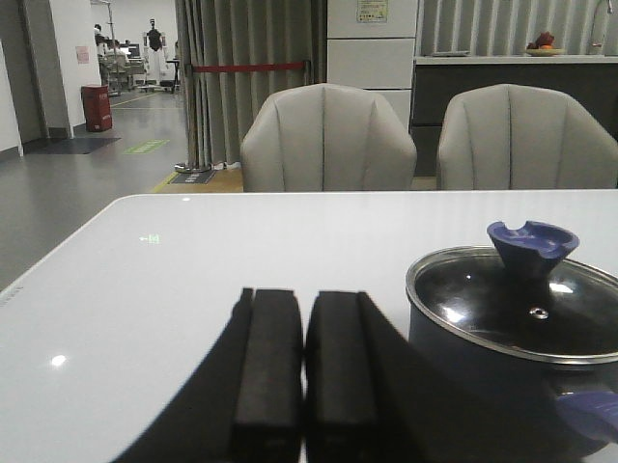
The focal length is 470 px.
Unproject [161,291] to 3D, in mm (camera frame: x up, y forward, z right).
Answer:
(-95, 549, -171)

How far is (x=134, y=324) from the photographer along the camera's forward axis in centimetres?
48.6

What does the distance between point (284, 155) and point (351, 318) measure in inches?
49.57

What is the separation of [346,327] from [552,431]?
28.0 centimetres

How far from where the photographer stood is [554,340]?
0.300 m

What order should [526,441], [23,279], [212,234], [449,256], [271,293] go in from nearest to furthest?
[526,441], [271,293], [449,256], [23,279], [212,234]

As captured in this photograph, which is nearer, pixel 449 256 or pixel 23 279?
pixel 449 256

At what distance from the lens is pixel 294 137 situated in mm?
1346

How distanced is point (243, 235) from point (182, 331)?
25.4cm

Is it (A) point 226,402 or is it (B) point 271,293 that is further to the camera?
(B) point 271,293

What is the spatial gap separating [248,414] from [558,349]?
0.918 feet

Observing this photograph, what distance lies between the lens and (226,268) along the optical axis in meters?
0.606

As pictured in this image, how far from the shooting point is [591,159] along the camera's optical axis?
1248mm

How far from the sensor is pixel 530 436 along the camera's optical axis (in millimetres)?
64

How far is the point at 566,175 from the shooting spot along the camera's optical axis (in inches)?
50.92

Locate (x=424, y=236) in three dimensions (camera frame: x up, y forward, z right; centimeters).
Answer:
(-4.0, 70.3, 17.0)

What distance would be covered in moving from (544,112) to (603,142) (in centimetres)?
17.1

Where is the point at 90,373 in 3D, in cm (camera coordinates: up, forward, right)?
(-14.1, 41.2, -18.9)

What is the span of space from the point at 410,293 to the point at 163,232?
472mm

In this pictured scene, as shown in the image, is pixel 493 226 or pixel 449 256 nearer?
pixel 493 226

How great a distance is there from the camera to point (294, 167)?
1.355 meters

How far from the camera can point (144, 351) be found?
0.442 meters

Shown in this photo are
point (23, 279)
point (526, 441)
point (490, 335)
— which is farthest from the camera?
point (23, 279)
